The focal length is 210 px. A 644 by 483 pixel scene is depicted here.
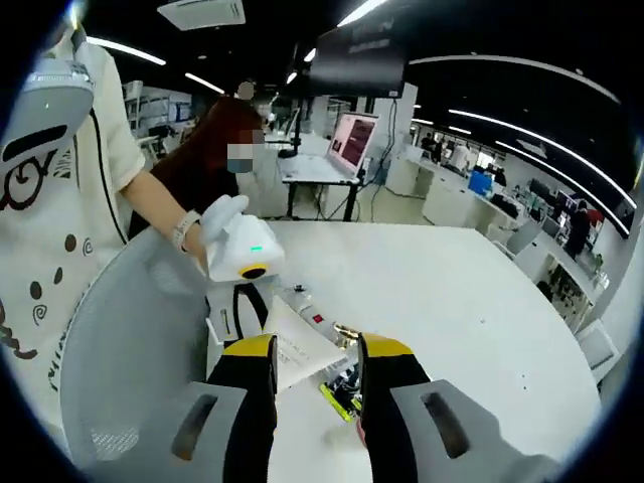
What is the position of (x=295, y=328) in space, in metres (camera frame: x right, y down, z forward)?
(-0.015, 0.056, 0.131)

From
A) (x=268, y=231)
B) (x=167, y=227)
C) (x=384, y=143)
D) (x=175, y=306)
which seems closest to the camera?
(x=268, y=231)

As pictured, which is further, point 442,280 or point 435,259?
point 435,259

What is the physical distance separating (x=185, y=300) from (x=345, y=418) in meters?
0.325

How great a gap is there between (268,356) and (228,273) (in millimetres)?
111

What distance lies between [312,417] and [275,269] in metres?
0.213

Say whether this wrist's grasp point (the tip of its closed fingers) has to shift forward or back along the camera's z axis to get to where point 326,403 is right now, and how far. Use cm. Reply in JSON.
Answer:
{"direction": "forward", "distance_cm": 10.8}

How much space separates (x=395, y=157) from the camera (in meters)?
3.331

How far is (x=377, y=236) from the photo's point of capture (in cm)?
66.1

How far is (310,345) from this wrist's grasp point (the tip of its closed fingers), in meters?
0.021

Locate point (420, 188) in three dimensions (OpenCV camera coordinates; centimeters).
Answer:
(182.7, -96.6, 345.4)

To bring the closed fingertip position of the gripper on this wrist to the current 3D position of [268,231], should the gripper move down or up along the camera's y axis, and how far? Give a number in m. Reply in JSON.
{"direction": "up", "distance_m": 0.065}

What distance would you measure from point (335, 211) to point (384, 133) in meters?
2.660

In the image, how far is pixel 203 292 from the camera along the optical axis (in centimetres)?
35.9

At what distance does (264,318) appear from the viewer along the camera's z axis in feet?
0.727

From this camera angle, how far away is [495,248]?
774mm

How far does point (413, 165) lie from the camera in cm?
321.0

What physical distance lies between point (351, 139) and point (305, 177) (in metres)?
0.254

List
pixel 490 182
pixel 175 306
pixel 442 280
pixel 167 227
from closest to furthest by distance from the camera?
pixel 167 227 → pixel 175 306 → pixel 442 280 → pixel 490 182

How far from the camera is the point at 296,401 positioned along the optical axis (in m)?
0.232

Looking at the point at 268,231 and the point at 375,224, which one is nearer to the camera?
the point at 268,231

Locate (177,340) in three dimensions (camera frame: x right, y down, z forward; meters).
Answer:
(-0.244, 0.171, 0.283)

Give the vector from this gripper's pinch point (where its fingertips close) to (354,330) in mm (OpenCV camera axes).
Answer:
(53, 101, 224)

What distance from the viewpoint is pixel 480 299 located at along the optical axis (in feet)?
1.501

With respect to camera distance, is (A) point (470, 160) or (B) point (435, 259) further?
(A) point (470, 160)

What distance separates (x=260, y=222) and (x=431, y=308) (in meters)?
0.418

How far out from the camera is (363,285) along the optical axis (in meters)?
0.461
